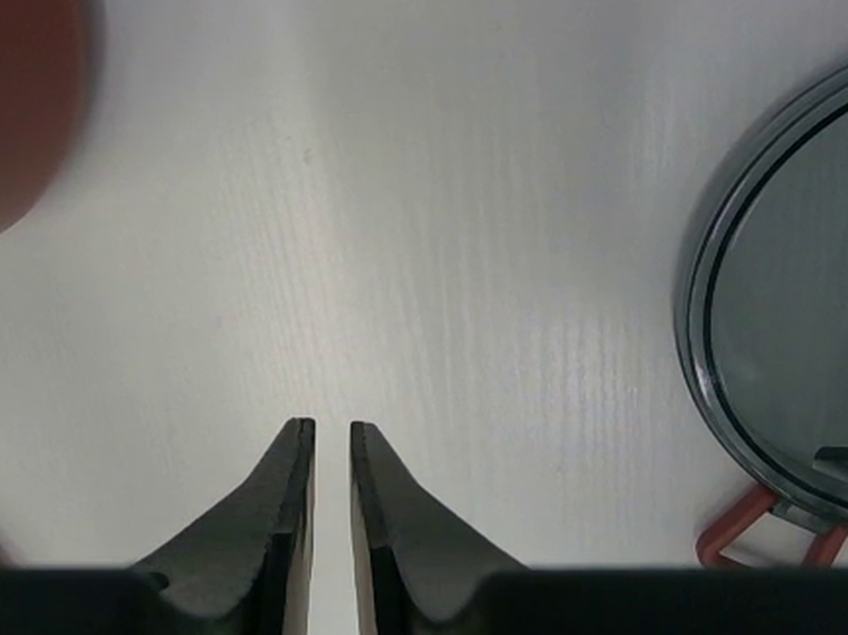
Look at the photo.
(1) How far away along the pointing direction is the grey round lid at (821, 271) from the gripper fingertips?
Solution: 0.066m.
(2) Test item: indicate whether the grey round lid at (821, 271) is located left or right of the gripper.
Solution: Right, as far as I can tell.
